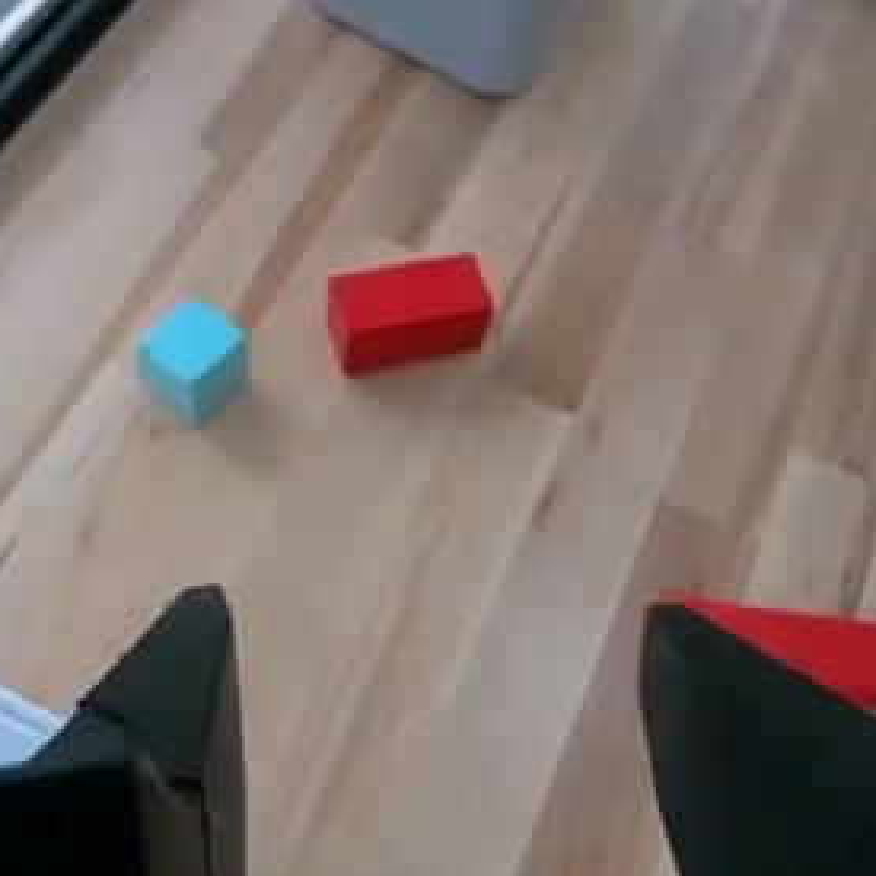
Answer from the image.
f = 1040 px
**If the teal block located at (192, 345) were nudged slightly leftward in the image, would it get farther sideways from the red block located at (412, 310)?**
yes

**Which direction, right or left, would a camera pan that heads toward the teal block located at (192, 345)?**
left

